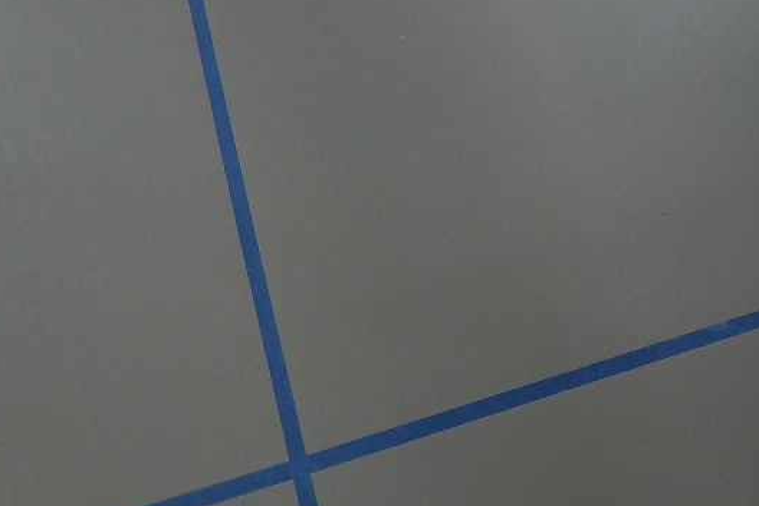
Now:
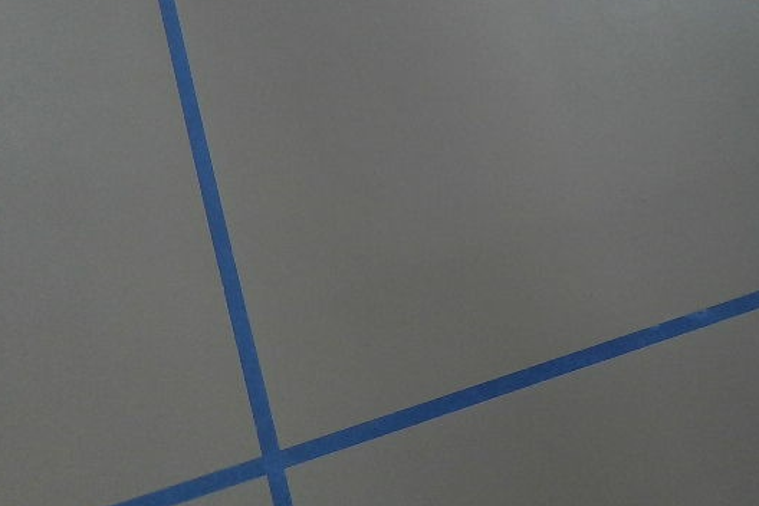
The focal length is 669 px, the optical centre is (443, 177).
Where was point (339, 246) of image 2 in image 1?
[365, 256]
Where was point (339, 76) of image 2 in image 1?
[366, 91]
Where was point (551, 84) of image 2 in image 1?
[572, 98]
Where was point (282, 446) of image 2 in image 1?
[308, 451]
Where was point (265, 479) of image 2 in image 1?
[291, 483]
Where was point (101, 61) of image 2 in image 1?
[136, 75]
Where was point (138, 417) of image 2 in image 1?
[169, 421]
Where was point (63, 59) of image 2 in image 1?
[100, 73]
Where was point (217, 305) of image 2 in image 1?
[246, 312]
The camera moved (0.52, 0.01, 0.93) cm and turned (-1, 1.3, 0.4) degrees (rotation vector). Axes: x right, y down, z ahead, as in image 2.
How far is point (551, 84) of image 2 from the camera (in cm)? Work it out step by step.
Same point in image 1: (572, 98)
Lens distortion: small
Without the rotation = (572, 98) rotated by (1, -1.3, -0.4) degrees = (556, 86)
Disparity in x = 556 - 551 = 5 px, too small to triangulate
Estimated depth: about 44.4 cm
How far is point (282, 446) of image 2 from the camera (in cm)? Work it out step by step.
Same point in image 1: (308, 451)
Lens distortion: small
Without the rotation = (308, 451) rotated by (1, -1.3, -0.4) degrees = (295, 440)
Disparity in x = 295 - 282 = 13 px
Pixels from centre = 295 - 443 = -148 px
Depth = (focal length * move right - pixels from centre * move ahead) / disparity = (669 * 0.52 - (-148) * 0.93) / 13 = (347.88 - (-137.64)) / 13 = 485.52 / 13 = 37.3 cm
